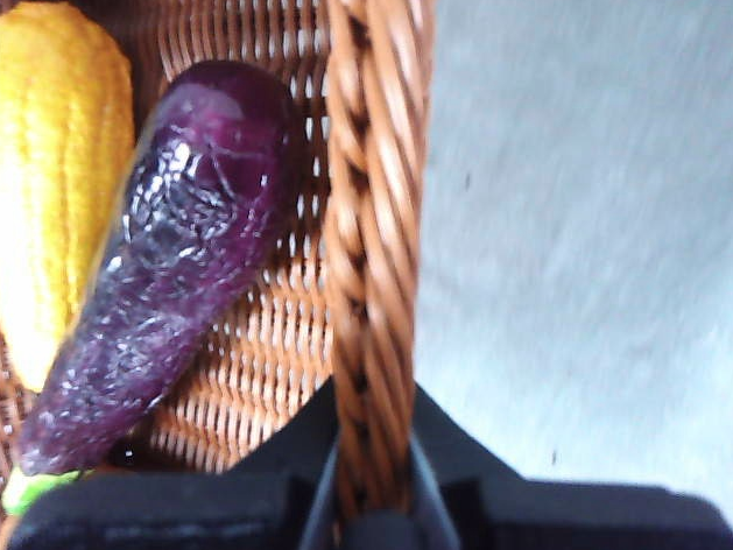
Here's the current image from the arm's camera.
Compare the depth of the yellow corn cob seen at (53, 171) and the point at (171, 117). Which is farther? the yellow corn cob seen at (53, 171)
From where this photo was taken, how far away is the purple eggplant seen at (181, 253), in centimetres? approx. 15.1 cm
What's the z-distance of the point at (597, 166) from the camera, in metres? approx. 0.280 m
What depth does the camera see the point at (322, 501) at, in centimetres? approx. 7.3 cm
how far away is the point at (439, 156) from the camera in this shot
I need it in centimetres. approx. 30.7 cm
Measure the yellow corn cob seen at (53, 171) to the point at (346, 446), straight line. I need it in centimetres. approx. 15.3 cm
